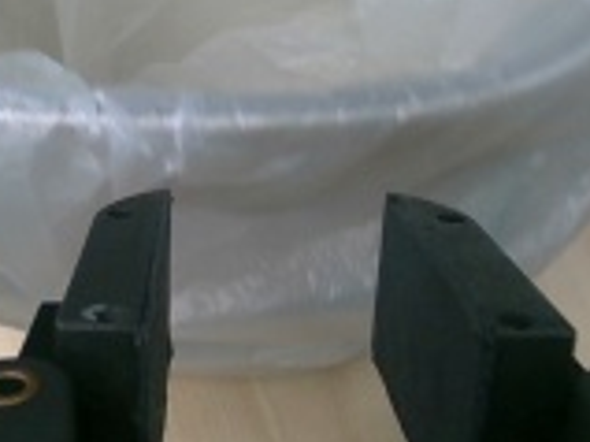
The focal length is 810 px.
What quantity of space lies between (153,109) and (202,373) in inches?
9.55

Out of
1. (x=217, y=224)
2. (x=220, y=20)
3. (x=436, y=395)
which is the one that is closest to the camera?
(x=436, y=395)

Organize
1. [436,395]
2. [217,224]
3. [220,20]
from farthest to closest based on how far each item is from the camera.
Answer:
[220,20]
[217,224]
[436,395]

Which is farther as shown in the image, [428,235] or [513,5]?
[513,5]

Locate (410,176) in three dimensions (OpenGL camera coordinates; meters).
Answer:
(0.023, 0.009, -0.171)

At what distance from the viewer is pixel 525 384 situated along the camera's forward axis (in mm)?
77

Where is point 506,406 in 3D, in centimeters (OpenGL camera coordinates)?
(1.9, -1.7, -7.7)

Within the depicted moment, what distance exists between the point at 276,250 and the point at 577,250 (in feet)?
0.859

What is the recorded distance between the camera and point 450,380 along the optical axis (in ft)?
0.272

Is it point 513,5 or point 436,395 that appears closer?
point 436,395

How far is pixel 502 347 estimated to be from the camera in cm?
7.5

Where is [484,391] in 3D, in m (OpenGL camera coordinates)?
(0.017, -0.016, -0.077)

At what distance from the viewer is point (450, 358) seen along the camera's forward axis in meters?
0.083

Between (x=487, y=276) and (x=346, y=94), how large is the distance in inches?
2.79

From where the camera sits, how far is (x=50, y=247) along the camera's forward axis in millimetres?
163

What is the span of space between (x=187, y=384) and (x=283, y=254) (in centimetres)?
19.5

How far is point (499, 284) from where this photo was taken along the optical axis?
8.4 centimetres

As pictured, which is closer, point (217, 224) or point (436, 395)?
point (436, 395)

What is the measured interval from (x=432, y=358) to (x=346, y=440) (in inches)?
11.34

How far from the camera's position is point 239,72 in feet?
1.216

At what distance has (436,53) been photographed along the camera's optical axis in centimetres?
23.6

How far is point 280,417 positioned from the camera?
36.6 centimetres
